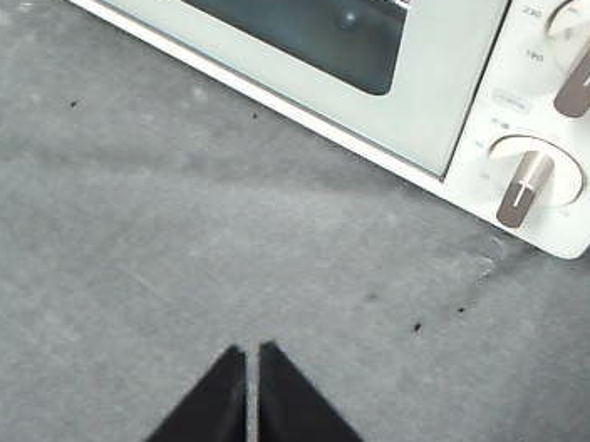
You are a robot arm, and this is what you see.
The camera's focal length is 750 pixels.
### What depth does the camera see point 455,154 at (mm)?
Roughly 324 mm.

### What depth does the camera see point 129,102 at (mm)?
Roughly 404 mm.

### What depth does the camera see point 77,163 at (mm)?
Roughly 386 mm.

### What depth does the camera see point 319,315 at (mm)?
Roughly 352 mm.

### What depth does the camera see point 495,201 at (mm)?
Roughly 330 mm.

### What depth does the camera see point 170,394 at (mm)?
Roughly 333 mm.

